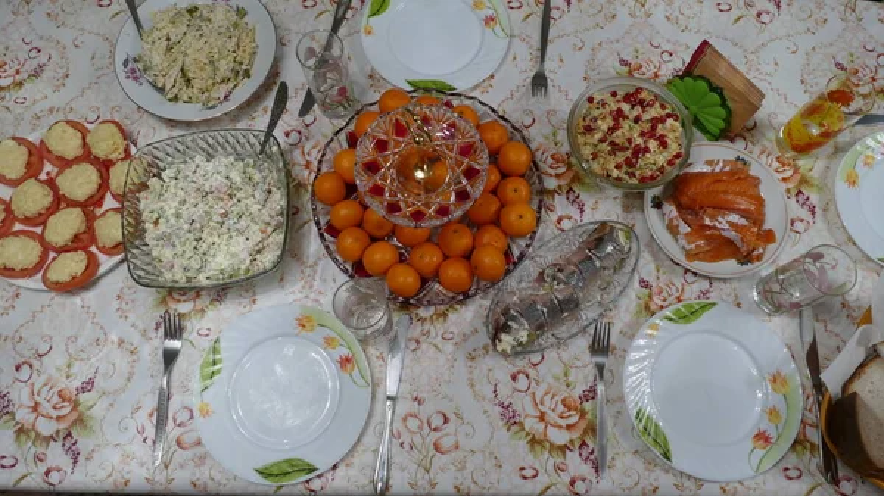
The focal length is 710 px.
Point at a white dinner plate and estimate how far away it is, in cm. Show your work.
Location: (712, 390)
Endpoints: (646, 323), (778, 459)
Apparent span = sqrt((778 - 646)^2 + (459 - 323)^2) = 190 px
True span ≈ 24.6 cm
Depth = focal length * true span / apparent span = 710 * 24.6 / 190 = 91.9 cm
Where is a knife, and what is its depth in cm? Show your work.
Location: (816, 383)
Endpoints: (805, 308), (830, 483)
Apparent span = sqrt((830 - 805)^2 + (483 - 308)^2) = 177 px
True span ≈ 22.4 cm
Depth = focal length * true span / apparent span = 710 * 22.4 / 177 = 89.9 cm
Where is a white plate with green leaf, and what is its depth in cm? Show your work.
Location: (282, 395)
Endpoints: (227, 468), (338, 321)
Apparent span = sqrt((338 - 227)^2 + (468 - 321)^2) = 184 px
True span ≈ 24.2 cm
Depth = focal length * true span / apparent span = 710 * 24.2 / 184 = 93.4 cm
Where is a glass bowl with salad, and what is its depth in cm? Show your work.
Location: (205, 211)
Endpoints: (125, 255), (285, 165)
Apparent span = sqrt((285 - 125)^2 + (255 - 165)^2) = 184 px
True span ≈ 25.3 cm
Depth = focal length * true span / apparent span = 710 * 25.3 / 184 = 97.6 cm
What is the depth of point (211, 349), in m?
0.956
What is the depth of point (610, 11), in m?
1.136
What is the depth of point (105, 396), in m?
0.970
